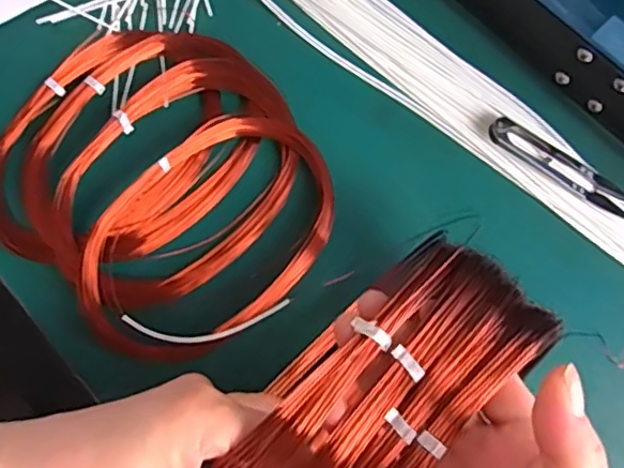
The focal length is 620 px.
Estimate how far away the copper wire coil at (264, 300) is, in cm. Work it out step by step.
Edges: (304, 134), (110, 349)
Actual span ~ 16.8 cm
Apparent span = sqrt((304 - 110)**2 + (349 - 134)**2) = 290 px
Depth = focal length * actual span / apparent span = 620 * 16.8 / 290 = 35.9 cm
